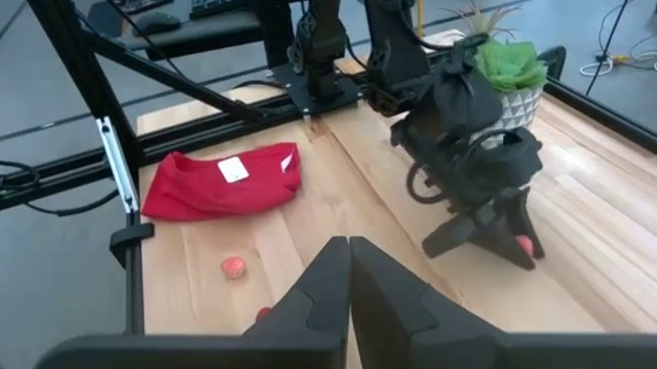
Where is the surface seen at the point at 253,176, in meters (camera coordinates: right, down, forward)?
(-0.115, -0.013, 0.604)

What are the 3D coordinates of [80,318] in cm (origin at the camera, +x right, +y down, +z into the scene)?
(-89.2, 48.4, 137.8)

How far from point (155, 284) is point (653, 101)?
2.52 meters

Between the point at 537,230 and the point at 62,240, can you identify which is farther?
the point at 62,240

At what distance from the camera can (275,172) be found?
601 mm

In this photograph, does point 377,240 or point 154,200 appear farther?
point 154,200

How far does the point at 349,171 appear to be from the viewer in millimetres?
613

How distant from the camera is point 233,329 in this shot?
433mm

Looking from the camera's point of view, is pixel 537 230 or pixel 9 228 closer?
pixel 537 230

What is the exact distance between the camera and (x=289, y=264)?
1.614 feet

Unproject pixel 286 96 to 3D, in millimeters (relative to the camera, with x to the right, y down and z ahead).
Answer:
(-82, -172, 761)

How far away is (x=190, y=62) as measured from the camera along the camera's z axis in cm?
280.1

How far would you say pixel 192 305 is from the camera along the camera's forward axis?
0.46 meters

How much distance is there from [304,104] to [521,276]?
457 millimetres

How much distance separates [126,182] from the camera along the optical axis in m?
0.59

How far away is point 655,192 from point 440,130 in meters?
0.35

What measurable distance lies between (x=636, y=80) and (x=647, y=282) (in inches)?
92.06

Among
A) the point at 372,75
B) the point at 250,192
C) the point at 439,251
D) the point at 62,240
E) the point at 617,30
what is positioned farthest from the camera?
the point at 617,30

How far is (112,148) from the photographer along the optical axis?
0.59m

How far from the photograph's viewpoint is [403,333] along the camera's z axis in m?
0.06

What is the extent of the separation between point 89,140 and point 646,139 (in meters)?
2.53

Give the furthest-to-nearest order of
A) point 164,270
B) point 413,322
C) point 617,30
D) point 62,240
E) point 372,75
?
1. point 617,30
2. point 62,240
3. point 164,270
4. point 372,75
5. point 413,322

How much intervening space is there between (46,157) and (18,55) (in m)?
2.00
